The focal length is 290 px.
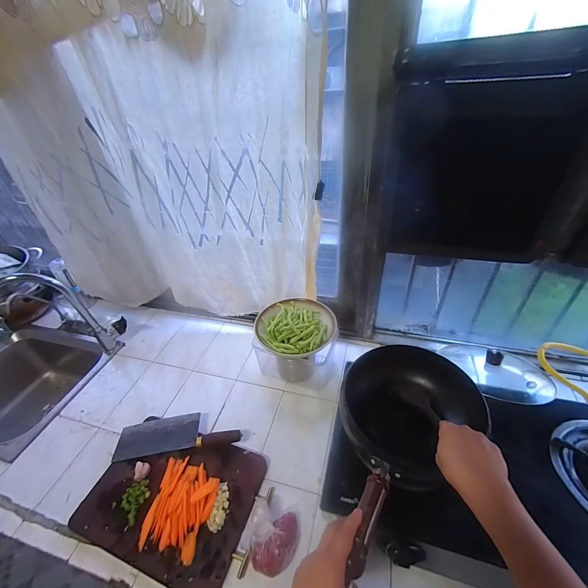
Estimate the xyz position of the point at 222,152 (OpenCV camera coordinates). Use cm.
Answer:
(-16.5, -32.8, 67.2)

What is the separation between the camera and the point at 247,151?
26.37 inches

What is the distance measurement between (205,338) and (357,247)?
1.956 feet

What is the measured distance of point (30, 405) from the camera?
1.023 meters

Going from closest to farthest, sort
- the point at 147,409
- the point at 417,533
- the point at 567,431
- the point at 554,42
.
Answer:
1. the point at 554,42
2. the point at 417,533
3. the point at 567,431
4. the point at 147,409

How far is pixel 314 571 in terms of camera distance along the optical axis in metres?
0.329

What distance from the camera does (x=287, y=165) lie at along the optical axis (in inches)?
26.35

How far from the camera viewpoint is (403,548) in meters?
0.504

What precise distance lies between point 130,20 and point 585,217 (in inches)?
37.44

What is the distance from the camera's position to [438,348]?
2.862 ft

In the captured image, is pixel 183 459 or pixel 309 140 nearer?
pixel 309 140

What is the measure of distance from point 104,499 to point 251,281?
62.7 centimetres

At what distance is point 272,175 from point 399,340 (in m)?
0.616

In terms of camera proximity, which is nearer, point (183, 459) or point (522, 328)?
point (183, 459)

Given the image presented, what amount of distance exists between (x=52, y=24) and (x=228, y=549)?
3.642ft

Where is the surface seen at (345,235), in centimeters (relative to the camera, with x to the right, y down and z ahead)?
(13.9, -16.0, 79.0)

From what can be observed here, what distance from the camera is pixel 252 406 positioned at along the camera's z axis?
0.789 m

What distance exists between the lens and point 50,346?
113.9cm

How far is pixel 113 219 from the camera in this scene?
34.11 inches

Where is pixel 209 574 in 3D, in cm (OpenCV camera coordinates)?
(-15.2, 50.2, 51.9)

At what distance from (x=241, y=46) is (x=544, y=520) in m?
1.036

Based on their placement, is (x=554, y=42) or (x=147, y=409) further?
(x=147, y=409)

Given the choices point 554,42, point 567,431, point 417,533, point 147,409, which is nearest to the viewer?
point 554,42
